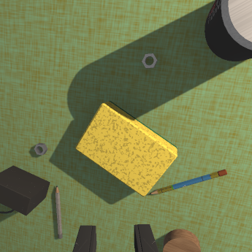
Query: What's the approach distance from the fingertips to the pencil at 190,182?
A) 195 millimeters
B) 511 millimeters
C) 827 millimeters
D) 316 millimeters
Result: A
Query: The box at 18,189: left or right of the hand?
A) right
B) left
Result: B
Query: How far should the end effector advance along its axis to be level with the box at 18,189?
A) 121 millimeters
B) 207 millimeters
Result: B
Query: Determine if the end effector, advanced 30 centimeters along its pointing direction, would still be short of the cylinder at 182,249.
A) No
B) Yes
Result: A
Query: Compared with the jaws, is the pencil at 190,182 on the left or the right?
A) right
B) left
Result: A
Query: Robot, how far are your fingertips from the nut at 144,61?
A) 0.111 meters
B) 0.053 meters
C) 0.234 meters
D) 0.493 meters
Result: C
